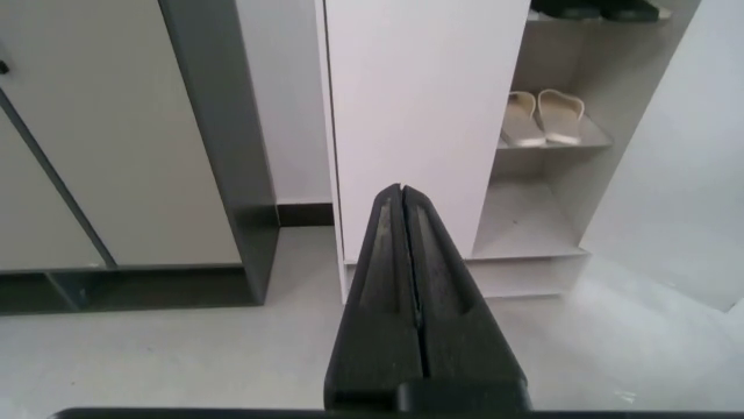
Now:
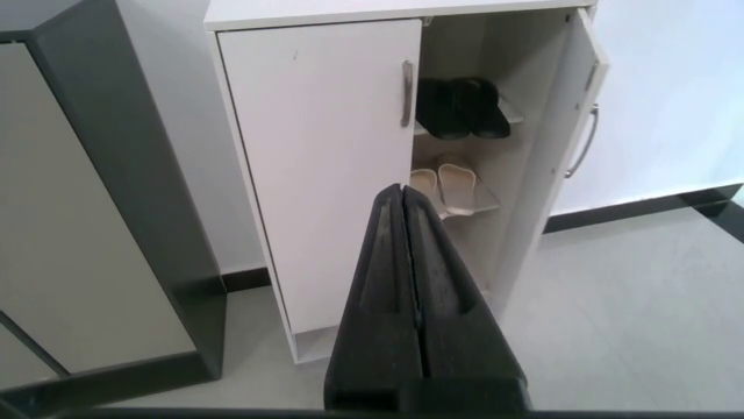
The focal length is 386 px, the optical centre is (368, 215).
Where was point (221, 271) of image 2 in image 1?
[277, 201]
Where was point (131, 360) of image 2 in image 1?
[176, 262]
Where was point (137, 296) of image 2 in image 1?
[188, 180]
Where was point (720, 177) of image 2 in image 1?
out of view
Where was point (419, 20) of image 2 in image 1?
out of view
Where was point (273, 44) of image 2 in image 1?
out of view
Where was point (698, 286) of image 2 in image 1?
out of view
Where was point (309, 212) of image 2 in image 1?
[387, 96]
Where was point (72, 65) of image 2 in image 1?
out of view
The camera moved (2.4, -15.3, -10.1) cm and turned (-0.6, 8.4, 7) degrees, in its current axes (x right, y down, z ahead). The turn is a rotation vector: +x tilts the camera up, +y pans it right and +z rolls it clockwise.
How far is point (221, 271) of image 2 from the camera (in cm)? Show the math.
Match in image 1: (277, 201)
Lens distortion: small
With the camera's turn undone = (277, 201) rotated by (0.6, -8.4, -7) degrees = (213, 211)
Parallax in y = 211 - 271 = -60 px
Pixels from centre = 211 - 215 = -4 px
Depth = (focal length × move down - pixels from centre × move ahead) / parallax = (386 × (-15.3) - (-4) × (-10.1)) / (-60) = (-5905.8 - 40.4) / (-60) = -5946.2 / (-60) = 99.1 cm
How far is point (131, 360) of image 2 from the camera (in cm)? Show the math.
Match in image 1: (176, 262)
Lens distortion: small
With the camera's turn undone = (176, 262) rotated by (0.6, -8.4, -7) degrees = (108, 291)
Parallax in y = 291 - 360 = -69 px
Pixels from centre = 291 - 215 = 76 px
Depth = (focal length × move down - pixels from centre × move ahead) / parallax = (386 × (-15.3) - 76 × (-10.1)) / (-69) = (-5905.8 - (-767.6)) / (-69) = -5138.2 / (-69) = 74.5 cm
